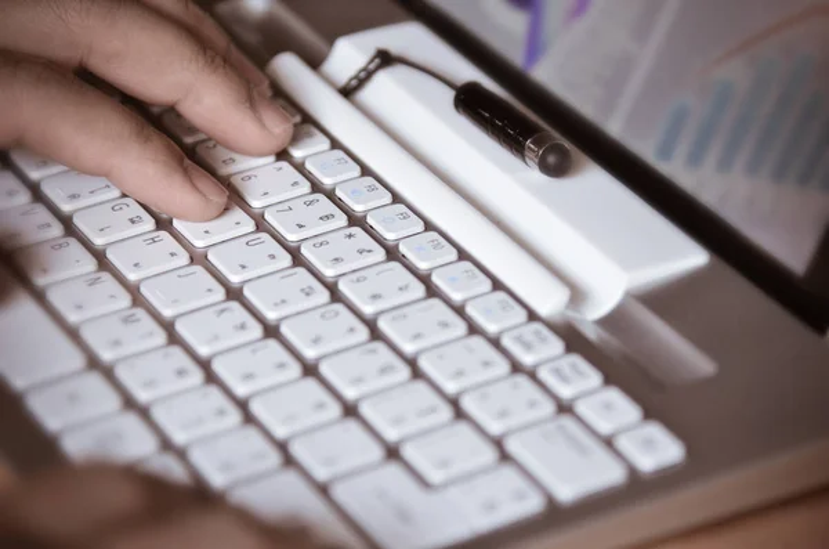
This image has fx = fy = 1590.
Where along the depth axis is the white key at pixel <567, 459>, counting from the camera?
30 centimeters
